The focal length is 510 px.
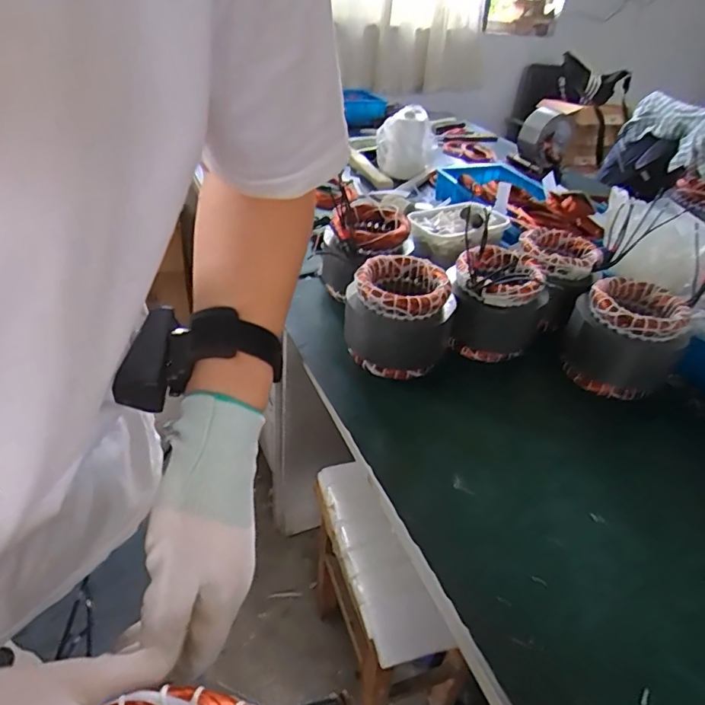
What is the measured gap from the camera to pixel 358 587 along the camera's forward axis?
79.3cm

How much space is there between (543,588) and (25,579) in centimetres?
44.8

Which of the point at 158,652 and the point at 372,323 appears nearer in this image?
the point at 158,652

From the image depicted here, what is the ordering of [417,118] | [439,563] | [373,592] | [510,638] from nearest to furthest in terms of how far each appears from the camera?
[510,638], [439,563], [373,592], [417,118]

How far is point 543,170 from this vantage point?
1.50m

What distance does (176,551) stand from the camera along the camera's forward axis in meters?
0.27

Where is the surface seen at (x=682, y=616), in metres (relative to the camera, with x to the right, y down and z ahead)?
(0.315, 0.252, 0.490)

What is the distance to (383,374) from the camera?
0.75 meters

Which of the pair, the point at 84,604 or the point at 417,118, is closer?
the point at 84,604

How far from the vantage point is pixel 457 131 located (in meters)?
2.07

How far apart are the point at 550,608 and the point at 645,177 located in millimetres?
2075

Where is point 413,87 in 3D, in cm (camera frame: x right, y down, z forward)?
(31.0, -136.1, 263.2)

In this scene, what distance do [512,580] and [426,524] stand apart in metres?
0.10

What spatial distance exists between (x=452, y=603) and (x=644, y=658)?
0.566 ft

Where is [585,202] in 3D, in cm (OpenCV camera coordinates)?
(49.8, -32.2, 109.9)

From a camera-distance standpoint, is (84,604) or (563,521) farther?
(563,521)

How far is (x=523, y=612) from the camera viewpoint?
491mm

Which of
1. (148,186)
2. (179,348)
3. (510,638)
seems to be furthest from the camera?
(510,638)

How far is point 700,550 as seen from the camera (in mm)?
540

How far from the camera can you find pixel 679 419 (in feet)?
2.32

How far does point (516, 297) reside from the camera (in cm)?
70.7

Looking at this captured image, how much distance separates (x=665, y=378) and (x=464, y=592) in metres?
0.50

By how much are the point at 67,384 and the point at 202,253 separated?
0.476 ft
